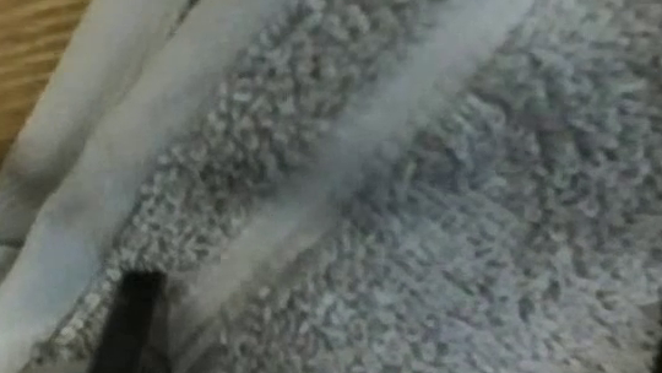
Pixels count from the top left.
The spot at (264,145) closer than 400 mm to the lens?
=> yep
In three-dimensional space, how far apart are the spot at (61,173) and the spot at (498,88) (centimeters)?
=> 7.8 cm or so.
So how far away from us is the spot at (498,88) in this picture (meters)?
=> The spot at (498,88) sits about 0.156 m away.
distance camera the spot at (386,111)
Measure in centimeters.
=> About 15.6 cm from the camera.
